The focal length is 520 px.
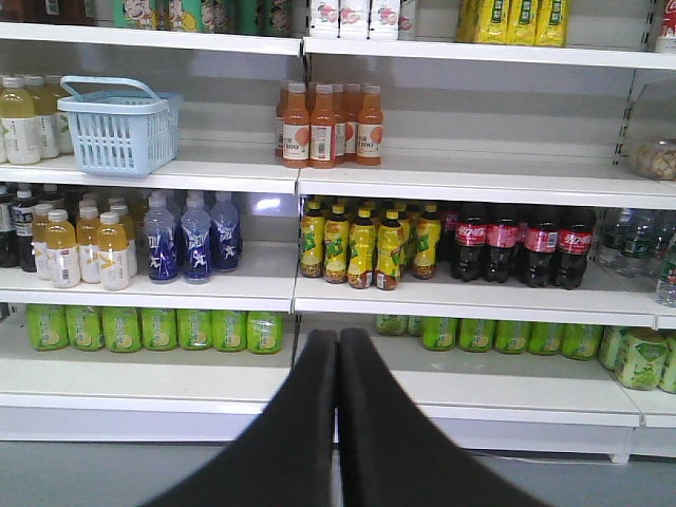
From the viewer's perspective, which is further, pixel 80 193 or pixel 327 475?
pixel 80 193

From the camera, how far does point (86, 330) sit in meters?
1.439

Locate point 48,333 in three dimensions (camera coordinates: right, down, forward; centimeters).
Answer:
(-77.8, 25.9, 143.6)

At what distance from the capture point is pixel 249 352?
149.3 centimetres

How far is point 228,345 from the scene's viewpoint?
1482 mm

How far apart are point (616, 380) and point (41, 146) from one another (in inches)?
61.72

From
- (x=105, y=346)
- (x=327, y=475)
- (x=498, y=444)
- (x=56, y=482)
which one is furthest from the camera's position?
(x=105, y=346)

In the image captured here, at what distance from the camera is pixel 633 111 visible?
4.714 ft

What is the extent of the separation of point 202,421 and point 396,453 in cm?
137.8

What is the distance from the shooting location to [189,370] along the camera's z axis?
140.3 cm

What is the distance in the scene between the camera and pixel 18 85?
1125 millimetres

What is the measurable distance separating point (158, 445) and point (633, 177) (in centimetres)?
138.2

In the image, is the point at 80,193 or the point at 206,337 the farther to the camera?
the point at 206,337

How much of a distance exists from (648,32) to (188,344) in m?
1.491

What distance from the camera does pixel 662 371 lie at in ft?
4.533

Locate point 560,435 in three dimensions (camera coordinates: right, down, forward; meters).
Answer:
(0.575, 0.505, 1.345)

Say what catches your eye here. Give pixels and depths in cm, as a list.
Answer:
- dark cola bottles [518, 246]: 139.6 cm

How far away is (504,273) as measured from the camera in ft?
4.544
